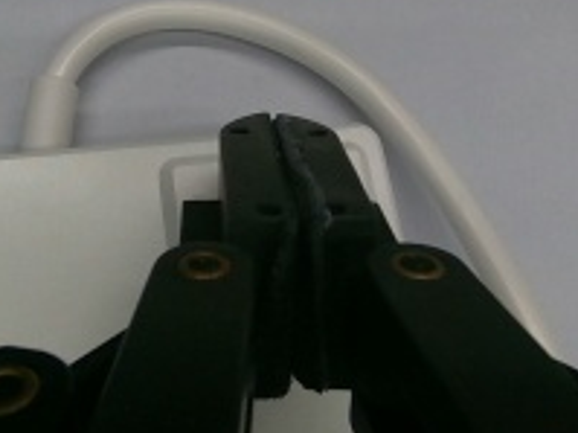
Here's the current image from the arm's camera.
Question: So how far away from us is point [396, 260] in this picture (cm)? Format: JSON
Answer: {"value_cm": 7.9}

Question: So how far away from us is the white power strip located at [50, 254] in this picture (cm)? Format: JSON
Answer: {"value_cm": 10.4}

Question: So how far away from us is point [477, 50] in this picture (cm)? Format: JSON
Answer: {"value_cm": 16.3}

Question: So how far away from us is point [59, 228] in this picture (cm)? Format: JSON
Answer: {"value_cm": 10.6}

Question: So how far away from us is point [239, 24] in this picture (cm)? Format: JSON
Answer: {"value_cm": 14.3}

